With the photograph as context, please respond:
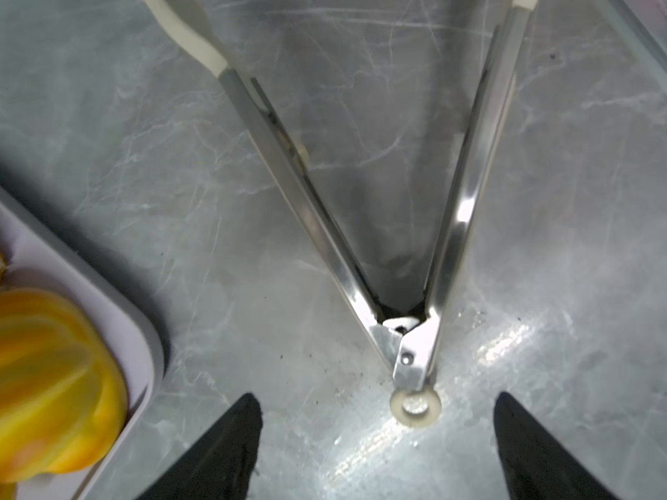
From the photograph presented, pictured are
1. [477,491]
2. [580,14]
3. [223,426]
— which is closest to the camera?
[223,426]

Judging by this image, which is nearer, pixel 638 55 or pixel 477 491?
pixel 638 55

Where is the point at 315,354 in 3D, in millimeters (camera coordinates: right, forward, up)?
(-8, 155, -51)

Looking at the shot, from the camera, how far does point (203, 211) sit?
0.524 ft

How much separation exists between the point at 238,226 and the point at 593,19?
0.595 ft

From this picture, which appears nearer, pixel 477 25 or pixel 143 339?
pixel 477 25

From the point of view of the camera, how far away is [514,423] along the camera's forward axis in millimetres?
71

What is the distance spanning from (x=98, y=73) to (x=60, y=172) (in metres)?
0.055

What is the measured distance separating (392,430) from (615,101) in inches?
6.99

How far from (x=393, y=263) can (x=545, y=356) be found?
8.3cm

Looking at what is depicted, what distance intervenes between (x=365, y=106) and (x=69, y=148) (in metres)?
0.160

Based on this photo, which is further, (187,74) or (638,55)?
(187,74)

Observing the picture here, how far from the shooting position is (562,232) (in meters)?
0.117

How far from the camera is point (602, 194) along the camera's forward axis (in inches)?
4.36

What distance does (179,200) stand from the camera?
162mm

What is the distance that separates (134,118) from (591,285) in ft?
0.774

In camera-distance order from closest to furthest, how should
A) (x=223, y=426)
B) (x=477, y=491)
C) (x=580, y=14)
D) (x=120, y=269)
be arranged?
(x=223, y=426)
(x=580, y=14)
(x=477, y=491)
(x=120, y=269)

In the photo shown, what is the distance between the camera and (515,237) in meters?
0.122

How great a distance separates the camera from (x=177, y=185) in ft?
0.529

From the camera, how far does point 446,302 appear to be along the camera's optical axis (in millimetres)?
111

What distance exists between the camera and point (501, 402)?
3.08 inches

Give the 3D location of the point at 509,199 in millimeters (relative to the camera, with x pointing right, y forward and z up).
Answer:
(80, 121, 21)

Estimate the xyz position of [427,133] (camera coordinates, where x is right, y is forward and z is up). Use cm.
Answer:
(4.4, 12.7, 5.0)
